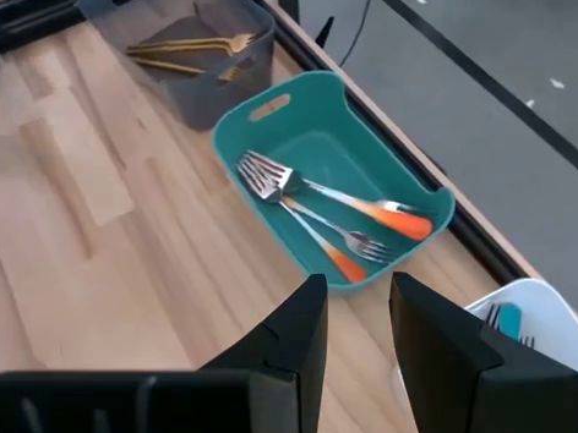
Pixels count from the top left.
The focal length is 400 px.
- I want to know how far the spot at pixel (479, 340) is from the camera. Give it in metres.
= 0.065
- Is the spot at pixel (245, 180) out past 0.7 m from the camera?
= No.
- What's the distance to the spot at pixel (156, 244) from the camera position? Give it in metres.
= 0.411
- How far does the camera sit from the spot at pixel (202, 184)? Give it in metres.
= 0.439
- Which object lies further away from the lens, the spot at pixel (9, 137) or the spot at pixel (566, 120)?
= spot at pixel (566, 120)
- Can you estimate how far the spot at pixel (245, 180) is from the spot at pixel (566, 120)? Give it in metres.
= 1.570
